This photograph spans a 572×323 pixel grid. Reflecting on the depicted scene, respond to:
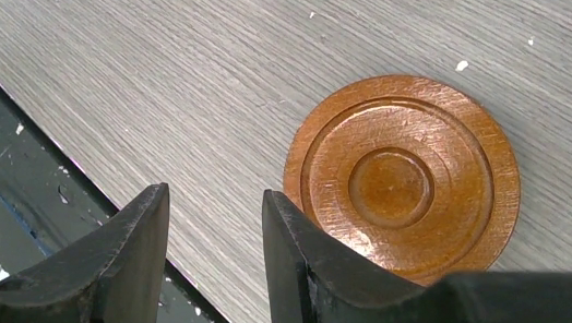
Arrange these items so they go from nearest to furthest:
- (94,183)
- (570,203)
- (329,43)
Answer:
1. (570,203)
2. (329,43)
3. (94,183)

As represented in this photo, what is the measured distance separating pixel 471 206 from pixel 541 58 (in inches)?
2.88

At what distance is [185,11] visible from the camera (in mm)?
286

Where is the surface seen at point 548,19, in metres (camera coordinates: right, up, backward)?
(0.115, 0.064, -0.223)

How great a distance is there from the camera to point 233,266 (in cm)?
28.2

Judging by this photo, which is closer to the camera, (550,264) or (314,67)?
(550,264)

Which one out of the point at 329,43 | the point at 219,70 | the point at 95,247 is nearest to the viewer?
the point at 95,247

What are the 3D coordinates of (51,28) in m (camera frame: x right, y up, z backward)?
(-0.173, 0.098, -0.325)

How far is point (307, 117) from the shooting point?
25.0cm

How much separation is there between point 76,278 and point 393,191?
0.190 metres

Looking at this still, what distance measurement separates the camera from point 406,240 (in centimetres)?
23.9

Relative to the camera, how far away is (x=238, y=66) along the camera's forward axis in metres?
0.275

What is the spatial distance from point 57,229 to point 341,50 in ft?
0.775

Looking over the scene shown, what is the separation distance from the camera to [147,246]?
0.349 feet

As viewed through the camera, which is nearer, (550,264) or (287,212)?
(287,212)

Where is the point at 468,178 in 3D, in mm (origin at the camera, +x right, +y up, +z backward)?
(82, -7, -228)

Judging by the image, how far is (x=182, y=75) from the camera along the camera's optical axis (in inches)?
11.35

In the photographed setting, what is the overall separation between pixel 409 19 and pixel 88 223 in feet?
0.796

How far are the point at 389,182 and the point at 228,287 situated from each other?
4.50 inches

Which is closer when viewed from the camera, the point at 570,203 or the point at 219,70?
the point at 570,203

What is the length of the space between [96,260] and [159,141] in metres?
0.221

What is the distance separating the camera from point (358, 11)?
0.251 m

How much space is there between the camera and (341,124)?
247mm
